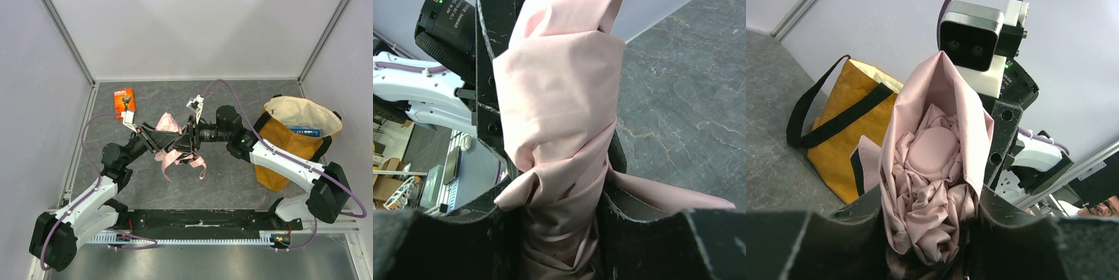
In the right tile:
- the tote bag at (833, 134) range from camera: 48cm
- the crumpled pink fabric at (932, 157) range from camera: 9cm
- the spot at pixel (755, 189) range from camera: 38cm
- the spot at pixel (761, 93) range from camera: 53cm
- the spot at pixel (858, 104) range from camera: 46cm
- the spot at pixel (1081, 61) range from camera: 73cm
